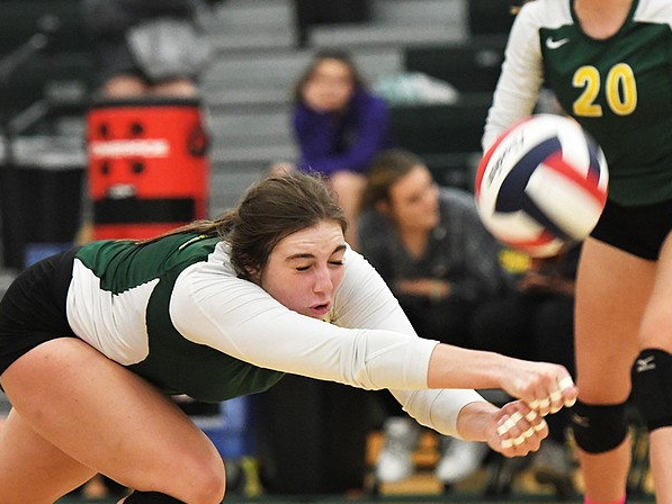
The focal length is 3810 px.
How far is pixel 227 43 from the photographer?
2334cm

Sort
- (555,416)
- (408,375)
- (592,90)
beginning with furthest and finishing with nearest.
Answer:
(555,416) → (592,90) → (408,375)

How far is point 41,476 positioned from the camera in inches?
286

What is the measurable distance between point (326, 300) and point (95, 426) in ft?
1.93

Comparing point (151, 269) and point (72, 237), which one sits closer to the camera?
point (151, 269)

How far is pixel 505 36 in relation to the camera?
2134 cm

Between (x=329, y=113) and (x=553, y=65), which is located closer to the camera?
(x=553, y=65)

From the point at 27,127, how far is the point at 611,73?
13.5 m

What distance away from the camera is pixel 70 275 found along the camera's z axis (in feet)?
23.6

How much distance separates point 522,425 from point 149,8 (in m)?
12.4

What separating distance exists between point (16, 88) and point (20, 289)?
16082 mm

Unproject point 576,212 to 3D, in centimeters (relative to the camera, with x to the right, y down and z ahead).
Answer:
(45, -7, 713)

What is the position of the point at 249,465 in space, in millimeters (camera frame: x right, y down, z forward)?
(-400, 983, 17583)

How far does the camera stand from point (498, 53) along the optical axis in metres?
20.8

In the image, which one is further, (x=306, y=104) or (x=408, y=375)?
(x=306, y=104)

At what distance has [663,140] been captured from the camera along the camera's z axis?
29.8ft

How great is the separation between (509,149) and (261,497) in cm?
888

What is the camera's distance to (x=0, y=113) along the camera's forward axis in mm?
21550

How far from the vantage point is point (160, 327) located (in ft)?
22.1

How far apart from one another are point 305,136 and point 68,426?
34.7ft

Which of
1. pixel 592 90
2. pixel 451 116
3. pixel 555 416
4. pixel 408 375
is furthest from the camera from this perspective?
pixel 451 116

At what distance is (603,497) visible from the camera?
9604 mm

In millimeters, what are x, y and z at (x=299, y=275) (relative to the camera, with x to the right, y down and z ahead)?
(-62, 39, 6519)
